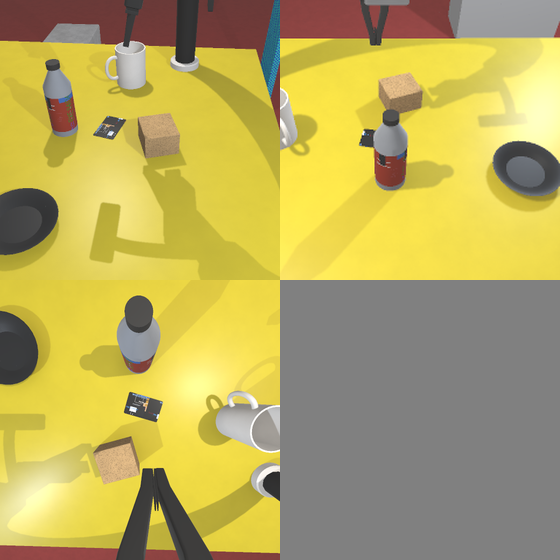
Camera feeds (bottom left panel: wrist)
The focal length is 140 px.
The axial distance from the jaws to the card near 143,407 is 0.224 m.
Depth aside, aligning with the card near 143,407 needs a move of 0.006 m to the left and 0.003 m up.
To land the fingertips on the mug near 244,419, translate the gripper 0.182 m to the right, 0.004 m up and 0.138 m forward.
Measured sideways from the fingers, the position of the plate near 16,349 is 0.295 m to the left.
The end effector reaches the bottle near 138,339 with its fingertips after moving 0.015 m to the left, 0.128 m up and 0.091 m forward.
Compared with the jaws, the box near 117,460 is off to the left.
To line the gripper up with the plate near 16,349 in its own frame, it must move 0.132 m up.
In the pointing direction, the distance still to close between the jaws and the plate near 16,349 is 0.243 m.
